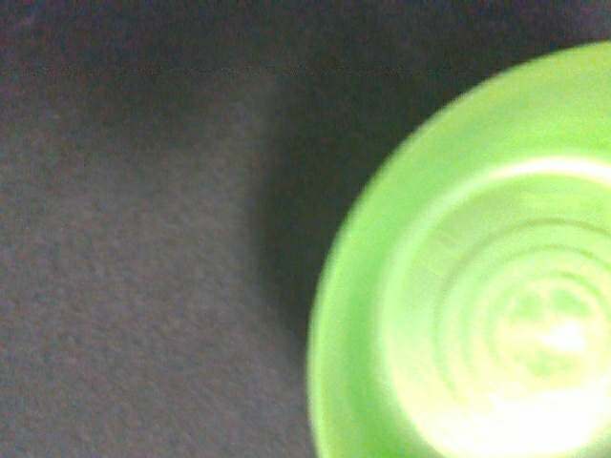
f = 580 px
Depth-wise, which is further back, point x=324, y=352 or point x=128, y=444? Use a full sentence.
In terms of distance to the camera, between point x=324, y=352 and point x=128, y=444 the larger belongs to point x=128, y=444.
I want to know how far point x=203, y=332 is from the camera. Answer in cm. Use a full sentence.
In camera coordinates, point x=203, y=332 has a depth of 16.2 centimeters.
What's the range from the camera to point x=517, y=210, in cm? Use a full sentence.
From the viewpoint of this photo, point x=517, y=210 is 15.0 centimeters away.
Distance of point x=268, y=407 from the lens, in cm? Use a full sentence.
Relative to the camera, point x=268, y=407 sits at a depth of 16.1 centimeters.
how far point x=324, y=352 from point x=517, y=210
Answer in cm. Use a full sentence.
The actual distance between point x=324, y=352 and point x=517, y=210 is close to 7.0 centimeters.
